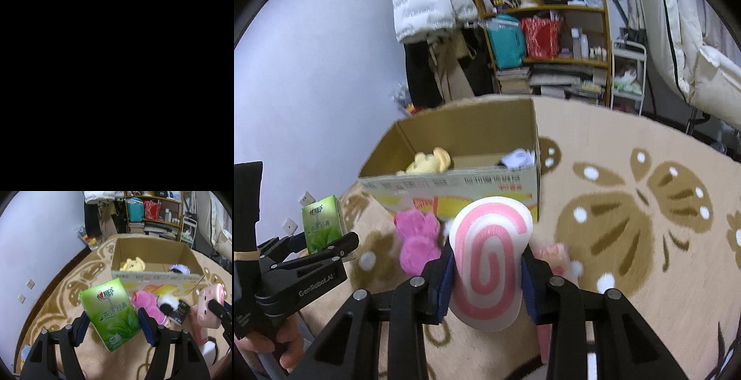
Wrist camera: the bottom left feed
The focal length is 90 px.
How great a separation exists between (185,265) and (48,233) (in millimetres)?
1176

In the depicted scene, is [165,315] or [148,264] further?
[148,264]

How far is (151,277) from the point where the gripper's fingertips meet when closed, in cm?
10.2

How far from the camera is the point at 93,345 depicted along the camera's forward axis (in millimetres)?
188

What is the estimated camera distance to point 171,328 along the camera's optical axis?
188mm

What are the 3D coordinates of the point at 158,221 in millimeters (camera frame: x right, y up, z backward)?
(527, 769, -768)

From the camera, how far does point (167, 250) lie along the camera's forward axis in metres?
0.255

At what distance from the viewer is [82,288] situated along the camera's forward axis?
314 millimetres

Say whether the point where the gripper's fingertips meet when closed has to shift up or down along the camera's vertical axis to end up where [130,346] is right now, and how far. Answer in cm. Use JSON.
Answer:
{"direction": "down", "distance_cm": 11.1}

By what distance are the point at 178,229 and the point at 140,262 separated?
106.2 centimetres

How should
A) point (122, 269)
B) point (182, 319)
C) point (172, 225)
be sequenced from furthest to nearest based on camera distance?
point (172, 225)
point (122, 269)
point (182, 319)

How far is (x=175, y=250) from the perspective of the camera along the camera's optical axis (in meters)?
0.243

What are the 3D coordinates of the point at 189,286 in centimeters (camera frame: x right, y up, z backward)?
(20.4, -0.1, -18.3)

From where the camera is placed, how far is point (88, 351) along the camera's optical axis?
17.8 centimetres

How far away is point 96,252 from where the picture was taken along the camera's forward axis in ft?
1.524

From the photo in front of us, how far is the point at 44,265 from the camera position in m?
0.766

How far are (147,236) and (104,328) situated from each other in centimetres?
60.3

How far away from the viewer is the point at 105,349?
17.8cm

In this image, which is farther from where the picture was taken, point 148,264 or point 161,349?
point 148,264

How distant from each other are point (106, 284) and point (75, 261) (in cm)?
124.2

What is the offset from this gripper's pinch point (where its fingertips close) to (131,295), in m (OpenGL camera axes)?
(0.048, 0.006, -0.127)

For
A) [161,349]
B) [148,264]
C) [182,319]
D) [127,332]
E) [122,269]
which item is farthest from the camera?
[148,264]

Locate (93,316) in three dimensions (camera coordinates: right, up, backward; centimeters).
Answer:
(-2.0, -2.9, -7.9)

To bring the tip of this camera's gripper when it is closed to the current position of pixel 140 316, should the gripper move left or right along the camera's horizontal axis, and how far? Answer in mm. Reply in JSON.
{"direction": "right", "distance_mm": 29}

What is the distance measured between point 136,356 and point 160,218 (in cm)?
132.3

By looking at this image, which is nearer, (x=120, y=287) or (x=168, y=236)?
(x=120, y=287)

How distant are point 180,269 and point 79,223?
125.1cm
